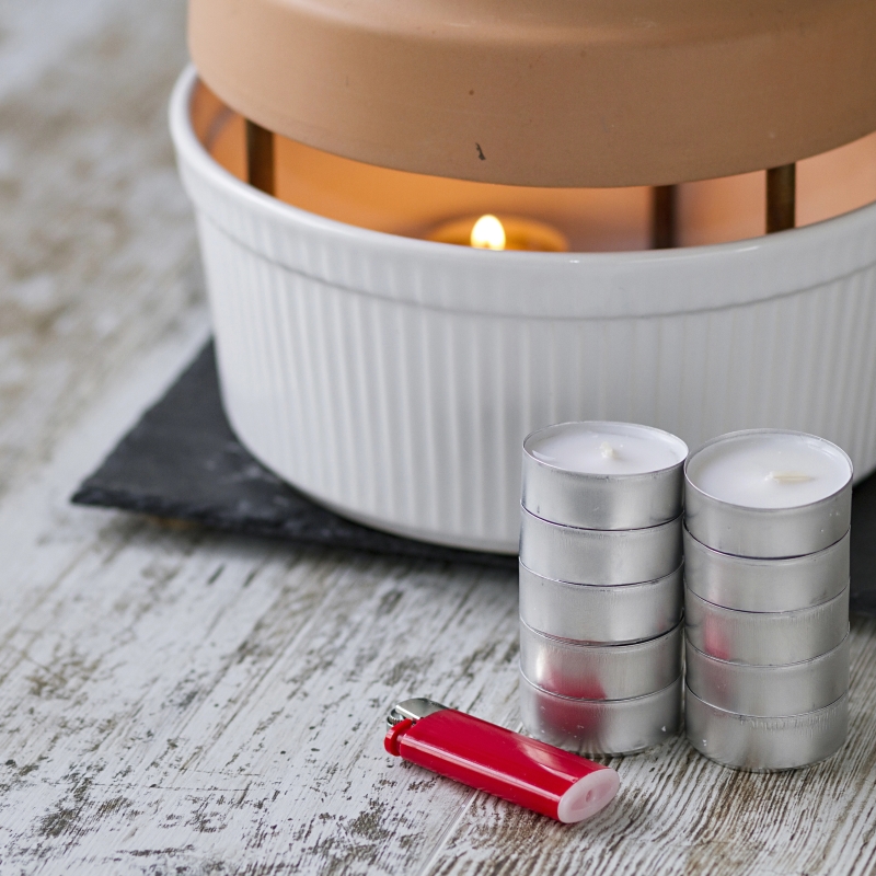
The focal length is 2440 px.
Prompt: How wide should I open the fingers to get around the silver metal tin @ (763,520) (centimeters)?
Response: 3.7 cm

Prompt: Longest visible extent of the stack of tealight candle @ (767,598) (centimeters)?
Response: 7.8 cm

Prompt: Set the gripper width for the stack of tealight candle @ (767,598): how wide is it (centimeters)?
Response: 3.7 cm

Prompt: For my lab report, what is the width of the aluminum candle cup @ (768,494) (centimeters)?
Response: 3.8 cm

Prompt: When you look at this photo, can you tell me which of the two, the black slate coaster or the aluminum candle cup @ (768,494), is positioned farther away from the camera that took it?
Response: the black slate coaster

Prompt: Camera distance of the stack of tealight candle @ (767,598) (centimeters)?
Response: 55.4 cm

